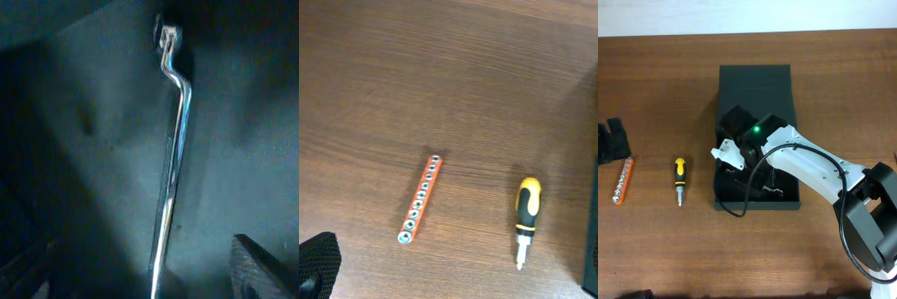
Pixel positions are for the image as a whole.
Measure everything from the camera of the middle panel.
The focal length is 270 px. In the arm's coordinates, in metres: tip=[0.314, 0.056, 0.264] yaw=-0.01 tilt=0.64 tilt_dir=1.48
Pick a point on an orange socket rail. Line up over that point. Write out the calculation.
Orange socket rail: pixel (421, 199)
Where the gripper would land: (455, 212)
Gap right in the image ≈ -0.044 m
Gap up in the image ≈ 0.017 m
Image right, in the arm's axes = (cos(yaw), sin(yaw)) = (cos(-0.01), sin(-0.01)) = (1.000, -0.010)
Image up, in the arm's axes = (-sin(yaw), cos(yaw)) = (0.010, 1.000)
Move = gap right × image right + gap up × image up = -0.044 × (1.000, -0.010) + 0.017 × (0.010, 1.000) = (-0.044, 0.017) m
New position = tip + move = (0.314, 0.056) + (-0.044, 0.017) = (0.270, 0.073) m
Length of the move = √((-0.044)² + 0.017²) = 0.047 m
Lined up already (within 0.02 m)? 0.047 ≥ 0.02, so no
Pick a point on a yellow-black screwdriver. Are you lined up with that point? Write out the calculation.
Yellow-black screwdriver: pixel (526, 210)
Where the gripper would land: (455, 212)
Gap right in the image ≈ 0.091 m
Gap up in the image ≈ 0.004 m
Image right, in the arm's axes = (cos(yaw), sin(yaw)) = (cos(-0.01), sin(-0.01)) = (1.000, -0.010)
Image up, in the arm's axes = (-sin(yaw), cos(yaw)) = (0.010, 1.000)
Move = gap right × image right + gap up × image up = 0.091 × (1.000, -0.010) + 0.004 × (0.010, 1.000) = (0.091, 0.003) m
New position = tip + move = (0.314, 0.056) + (0.091, 0.003) = (0.405, 0.059) m
Length of the move = √(0.091² + 0.003²) = 0.091 m
Lined up (within 0.02 m)? 0.091 ≥ 0.02, so no
